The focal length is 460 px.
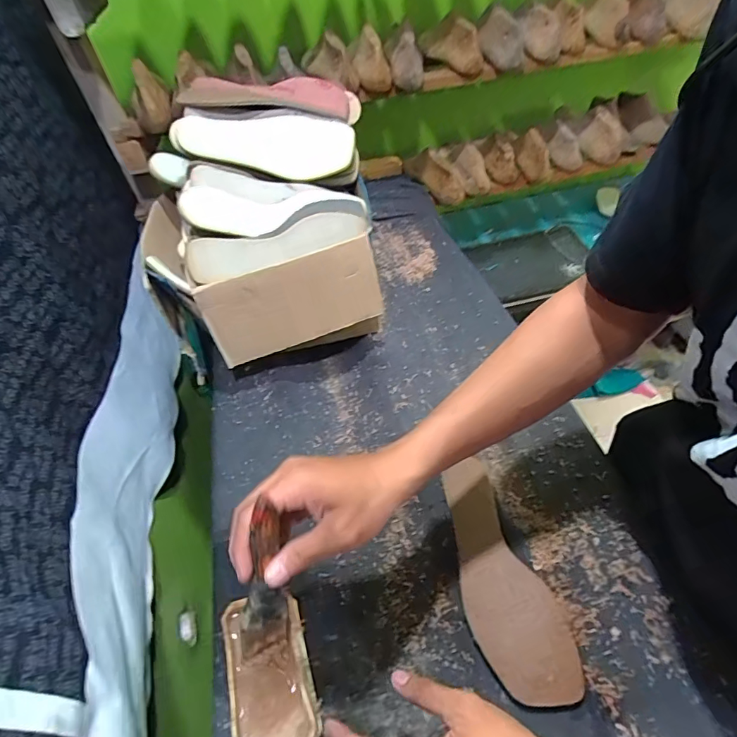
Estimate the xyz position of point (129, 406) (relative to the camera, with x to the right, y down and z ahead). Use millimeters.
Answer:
(-413, 66, 799)

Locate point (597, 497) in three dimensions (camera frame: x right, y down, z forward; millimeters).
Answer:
(256, 145, 517)

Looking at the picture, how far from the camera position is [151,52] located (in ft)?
3.10

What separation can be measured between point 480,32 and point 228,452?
824mm

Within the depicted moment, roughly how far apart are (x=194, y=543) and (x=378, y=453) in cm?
76.4

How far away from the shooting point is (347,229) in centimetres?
62.2

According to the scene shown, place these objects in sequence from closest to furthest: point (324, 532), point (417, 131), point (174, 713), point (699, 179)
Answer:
point (699, 179) → point (324, 532) → point (174, 713) → point (417, 131)

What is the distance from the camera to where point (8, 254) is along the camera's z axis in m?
0.56

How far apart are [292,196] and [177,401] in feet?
1.88

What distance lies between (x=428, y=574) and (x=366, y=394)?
267mm

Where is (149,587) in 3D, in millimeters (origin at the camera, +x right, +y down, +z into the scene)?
(-356, 356, 748)

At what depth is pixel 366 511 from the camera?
34.5 centimetres

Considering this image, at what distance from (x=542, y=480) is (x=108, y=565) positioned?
23.27 inches

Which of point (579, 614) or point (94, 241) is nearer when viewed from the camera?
point (579, 614)

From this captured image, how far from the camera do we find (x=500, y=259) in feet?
4.10

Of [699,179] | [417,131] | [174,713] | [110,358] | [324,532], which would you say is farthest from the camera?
[417,131]

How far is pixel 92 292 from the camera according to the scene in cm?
75.8

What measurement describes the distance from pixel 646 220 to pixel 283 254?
1.310 feet

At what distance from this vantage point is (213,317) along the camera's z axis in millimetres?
576

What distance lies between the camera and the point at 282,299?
596mm

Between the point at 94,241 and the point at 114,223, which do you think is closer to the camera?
the point at 94,241

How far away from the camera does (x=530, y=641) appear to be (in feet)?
1.39

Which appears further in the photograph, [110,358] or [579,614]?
[110,358]
